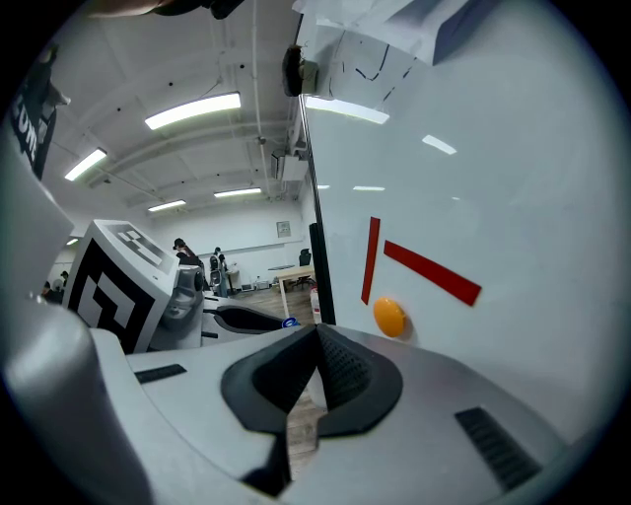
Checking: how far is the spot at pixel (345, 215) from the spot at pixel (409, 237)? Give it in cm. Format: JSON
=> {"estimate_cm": 8.3}
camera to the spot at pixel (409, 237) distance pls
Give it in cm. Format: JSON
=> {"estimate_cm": 7.7}
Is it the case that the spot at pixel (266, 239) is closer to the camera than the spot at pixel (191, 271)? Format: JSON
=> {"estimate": false}
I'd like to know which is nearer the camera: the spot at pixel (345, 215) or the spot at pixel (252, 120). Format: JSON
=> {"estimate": "spot at pixel (345, 215)"}
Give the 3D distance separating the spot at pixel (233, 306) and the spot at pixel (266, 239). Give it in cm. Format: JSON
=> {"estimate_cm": 432.0}
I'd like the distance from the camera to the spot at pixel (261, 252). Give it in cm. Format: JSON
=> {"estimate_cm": 423.3}
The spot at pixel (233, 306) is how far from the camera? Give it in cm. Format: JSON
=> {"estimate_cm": 13.8}
